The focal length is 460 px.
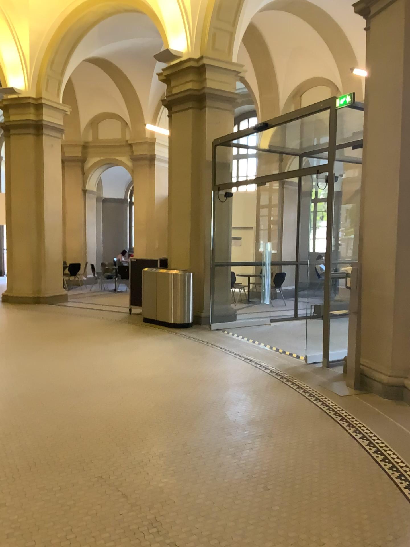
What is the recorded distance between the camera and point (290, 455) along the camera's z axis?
3270 millimetres

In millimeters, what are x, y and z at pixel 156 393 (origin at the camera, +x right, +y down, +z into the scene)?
(-475, 1237, 4488)

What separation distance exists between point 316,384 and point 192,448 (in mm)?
1967

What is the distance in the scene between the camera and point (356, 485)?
289cm

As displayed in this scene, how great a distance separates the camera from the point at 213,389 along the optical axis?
465 cm

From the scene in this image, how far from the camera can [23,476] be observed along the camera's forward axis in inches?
115

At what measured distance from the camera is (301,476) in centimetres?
298

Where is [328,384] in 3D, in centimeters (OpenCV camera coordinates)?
(132, 124, 484)

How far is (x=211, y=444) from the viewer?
3.41 meters

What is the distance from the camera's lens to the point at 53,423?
148 inches

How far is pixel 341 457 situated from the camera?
128 inches

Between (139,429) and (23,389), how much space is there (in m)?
1.54

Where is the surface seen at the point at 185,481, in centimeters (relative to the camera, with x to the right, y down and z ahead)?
(-12, 135, 289)

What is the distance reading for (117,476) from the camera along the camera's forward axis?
116 inches
